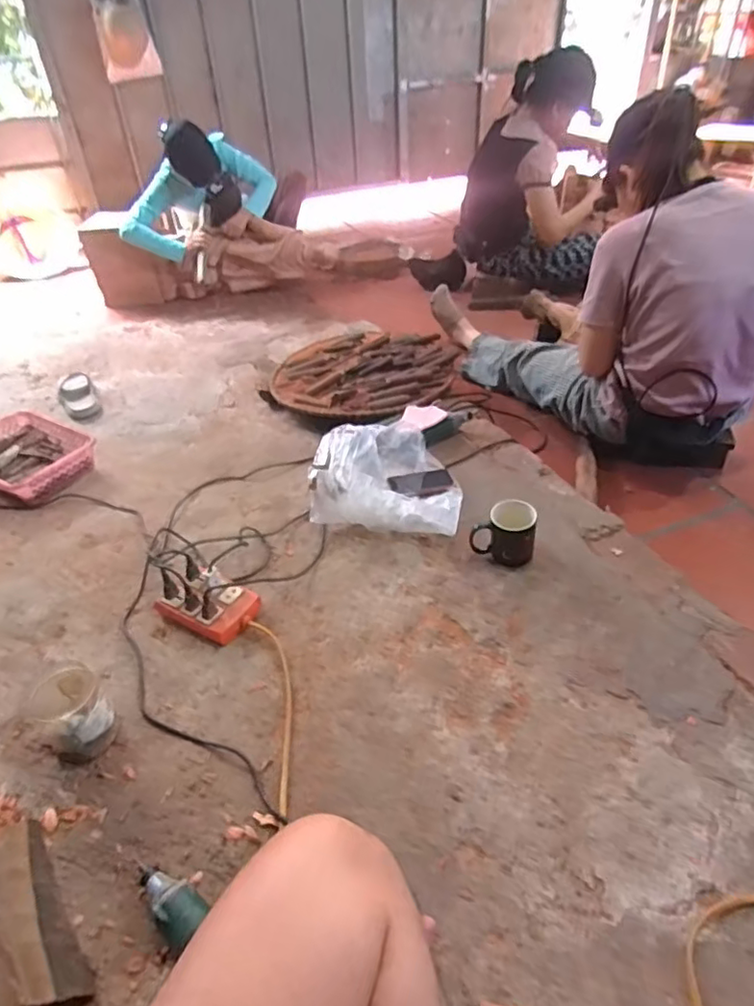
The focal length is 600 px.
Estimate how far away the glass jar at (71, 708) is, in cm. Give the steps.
Endpoints: (45, 677), (104, 752)
True size: about 14.0 cm
Size in pixels = sqrt((104 - 45)^2 + (752 - 677)^2) = 95 px
Distance from the camera = focal length * true size / size in pixels = 600 * 14.0 / 95 = 88.4 cm
